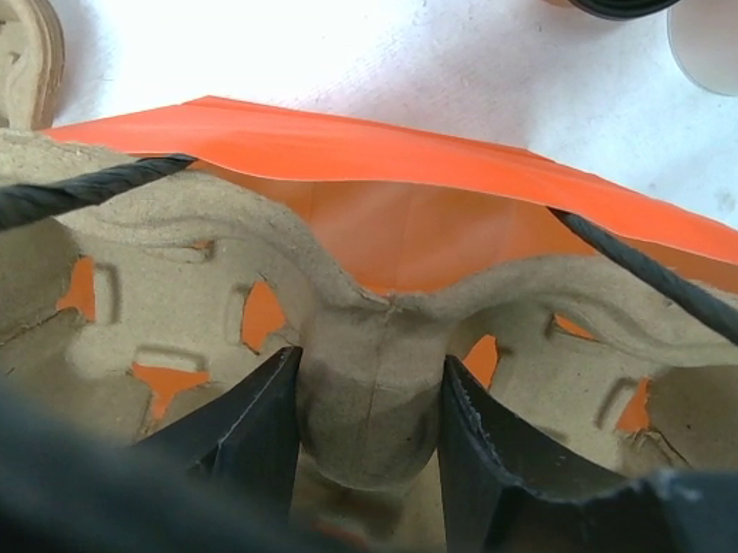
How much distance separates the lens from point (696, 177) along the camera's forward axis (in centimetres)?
37.5

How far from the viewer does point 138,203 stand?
0.107 meters

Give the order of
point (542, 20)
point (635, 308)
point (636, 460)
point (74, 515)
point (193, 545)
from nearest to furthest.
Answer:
1. point (74, 515)
2. point (193, 545)
3. point (635, 308)
4. point (636, 460)
5. point (542, 20)

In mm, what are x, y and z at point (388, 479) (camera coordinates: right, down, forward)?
(5, 49, 132)

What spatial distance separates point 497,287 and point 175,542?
0.075m

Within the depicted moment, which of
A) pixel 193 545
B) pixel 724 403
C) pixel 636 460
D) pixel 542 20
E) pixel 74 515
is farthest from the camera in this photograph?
pixel 542 20

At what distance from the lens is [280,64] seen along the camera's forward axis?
346mm

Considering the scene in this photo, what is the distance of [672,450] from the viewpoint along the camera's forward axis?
148 mm

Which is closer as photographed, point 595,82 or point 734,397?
point 734,397

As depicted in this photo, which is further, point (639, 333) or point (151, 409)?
point (151, 409)

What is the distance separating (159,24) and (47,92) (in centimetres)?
8.0

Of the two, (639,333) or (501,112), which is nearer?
(639,333)

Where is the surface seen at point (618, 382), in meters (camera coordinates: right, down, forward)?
(0.069, 0.029, 0.150)

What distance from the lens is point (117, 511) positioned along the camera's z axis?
48 millimetres

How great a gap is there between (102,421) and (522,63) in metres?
0.309

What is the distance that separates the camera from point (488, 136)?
363 millimetres

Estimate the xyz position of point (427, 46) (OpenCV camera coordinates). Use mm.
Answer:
(36, -140, 344)

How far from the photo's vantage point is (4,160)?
0.110 meters

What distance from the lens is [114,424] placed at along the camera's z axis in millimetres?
162

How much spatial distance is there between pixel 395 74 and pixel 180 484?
323 millimetres

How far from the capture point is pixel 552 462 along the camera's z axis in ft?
0.245

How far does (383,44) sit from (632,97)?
16.3 cm

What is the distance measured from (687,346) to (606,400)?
50mm
